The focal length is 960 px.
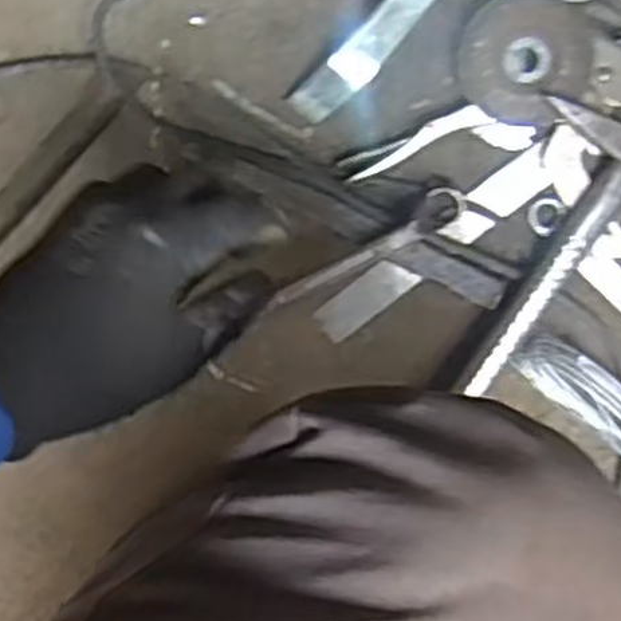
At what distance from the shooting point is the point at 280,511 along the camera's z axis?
330 millimetres

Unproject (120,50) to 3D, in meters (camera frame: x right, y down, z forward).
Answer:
(-0.126, -0.173, 0.635)

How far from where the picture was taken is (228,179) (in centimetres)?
63.2

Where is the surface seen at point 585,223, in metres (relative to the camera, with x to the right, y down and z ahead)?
(0.176, -0.056, 0.617)

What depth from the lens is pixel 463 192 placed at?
25.05 inches

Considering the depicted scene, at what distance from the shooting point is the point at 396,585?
29.6 cm

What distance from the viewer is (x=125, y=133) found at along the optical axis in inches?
25.39

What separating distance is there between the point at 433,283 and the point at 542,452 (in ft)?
1.08

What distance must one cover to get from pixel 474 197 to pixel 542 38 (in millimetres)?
110

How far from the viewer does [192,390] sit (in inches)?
26.24

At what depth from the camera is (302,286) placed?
0.63 meters

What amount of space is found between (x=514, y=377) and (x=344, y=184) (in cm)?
17.3

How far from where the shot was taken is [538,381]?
648 mm

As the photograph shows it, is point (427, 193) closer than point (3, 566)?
Yes

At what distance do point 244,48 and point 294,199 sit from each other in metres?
0.10

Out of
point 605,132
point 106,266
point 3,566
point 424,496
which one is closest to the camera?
point 424,496

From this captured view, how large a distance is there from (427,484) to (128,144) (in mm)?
405

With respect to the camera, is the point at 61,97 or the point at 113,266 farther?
the point at 61,97

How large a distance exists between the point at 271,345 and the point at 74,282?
0.869 ft

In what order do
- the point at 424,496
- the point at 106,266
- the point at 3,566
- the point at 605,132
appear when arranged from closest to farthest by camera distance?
1. the point at 424,496
2. the point at 106,266
3. the point at 605,132
4. the point at 3,566

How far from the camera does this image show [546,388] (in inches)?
25.49

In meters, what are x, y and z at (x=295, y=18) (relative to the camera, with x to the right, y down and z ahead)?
(-0.010, -0.194, 0.633)
